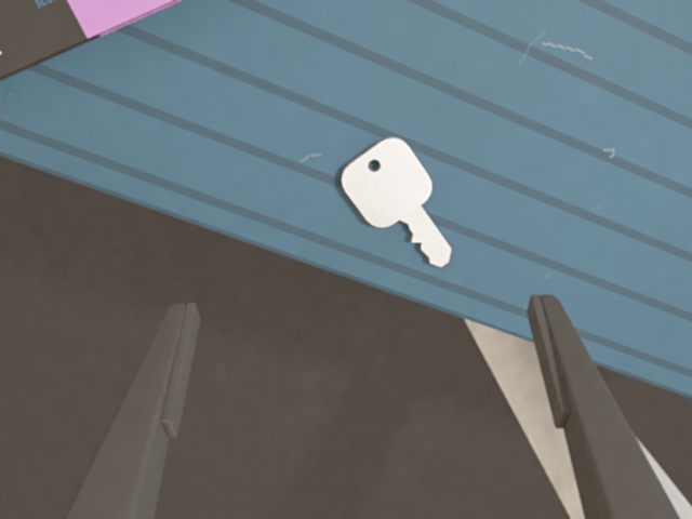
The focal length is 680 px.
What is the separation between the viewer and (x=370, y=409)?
131.3 centimetres

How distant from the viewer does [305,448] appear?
52.49 inches

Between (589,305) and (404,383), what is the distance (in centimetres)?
109.7

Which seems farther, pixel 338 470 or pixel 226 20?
pixel 338 470

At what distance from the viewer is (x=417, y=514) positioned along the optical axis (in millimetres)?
1408

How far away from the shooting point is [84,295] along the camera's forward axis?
3.917 ft

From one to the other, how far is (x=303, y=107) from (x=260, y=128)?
0.014 meters

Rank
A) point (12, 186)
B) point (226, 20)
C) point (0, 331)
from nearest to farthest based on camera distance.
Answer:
point (226, 20)
point (12, 186)
point (0, 331)

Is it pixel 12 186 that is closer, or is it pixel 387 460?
pixel 12 186

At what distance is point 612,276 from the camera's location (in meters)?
0.221

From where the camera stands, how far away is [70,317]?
1.206 meters

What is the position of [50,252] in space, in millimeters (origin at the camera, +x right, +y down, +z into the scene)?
(-500, -12, 1163)

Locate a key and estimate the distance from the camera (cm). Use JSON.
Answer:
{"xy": [395, 194], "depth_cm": 20.3}

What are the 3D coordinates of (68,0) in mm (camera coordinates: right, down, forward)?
(-69, -64, 170)

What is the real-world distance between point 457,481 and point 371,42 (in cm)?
132.1

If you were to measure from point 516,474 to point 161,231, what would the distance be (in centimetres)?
85.5

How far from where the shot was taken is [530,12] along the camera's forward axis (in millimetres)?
191

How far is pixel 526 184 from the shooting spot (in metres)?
0.208
